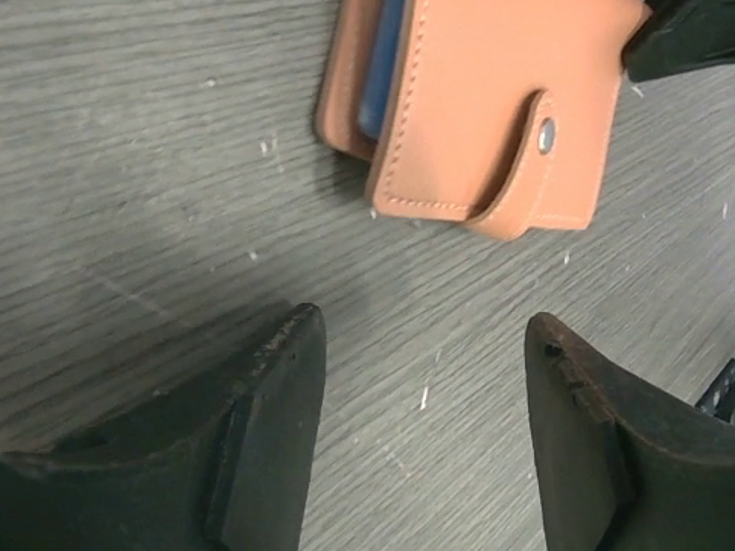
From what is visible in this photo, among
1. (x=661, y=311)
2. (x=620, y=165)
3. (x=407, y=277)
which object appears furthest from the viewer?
(x=661, y=311)

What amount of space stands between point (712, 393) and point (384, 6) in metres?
0.315

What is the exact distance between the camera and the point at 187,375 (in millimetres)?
136

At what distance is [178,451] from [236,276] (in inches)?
2.74

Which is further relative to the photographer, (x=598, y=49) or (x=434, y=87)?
(x=598, y=49)

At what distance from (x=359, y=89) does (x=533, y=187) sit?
0.186 feet

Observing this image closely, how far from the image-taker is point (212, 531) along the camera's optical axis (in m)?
0.079

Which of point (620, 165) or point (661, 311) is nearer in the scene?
point (620, 165)

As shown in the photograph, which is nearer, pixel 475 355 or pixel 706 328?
pixel 475 355

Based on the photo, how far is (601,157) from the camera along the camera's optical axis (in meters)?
0.205

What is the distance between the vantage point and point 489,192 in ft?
0.554

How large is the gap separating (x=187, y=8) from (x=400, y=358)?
10.0 cm

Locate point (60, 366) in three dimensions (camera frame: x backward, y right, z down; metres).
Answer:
(-0.120, -0.053, 0.015)

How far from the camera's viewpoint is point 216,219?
13.5 cm

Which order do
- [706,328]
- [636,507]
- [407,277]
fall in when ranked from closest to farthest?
[636,507], [407,277], [706,328]

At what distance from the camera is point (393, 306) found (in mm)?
172

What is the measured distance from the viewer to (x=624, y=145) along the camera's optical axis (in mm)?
244

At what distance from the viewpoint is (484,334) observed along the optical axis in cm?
20.2

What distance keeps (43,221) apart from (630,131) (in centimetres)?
20.9

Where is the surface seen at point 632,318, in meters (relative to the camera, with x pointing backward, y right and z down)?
(-0.271, 0.113, 0.019)

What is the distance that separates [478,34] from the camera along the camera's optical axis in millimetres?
151

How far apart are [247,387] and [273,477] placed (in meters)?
0.018

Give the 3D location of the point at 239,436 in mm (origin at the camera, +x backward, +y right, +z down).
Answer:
(-89, -16, 21)
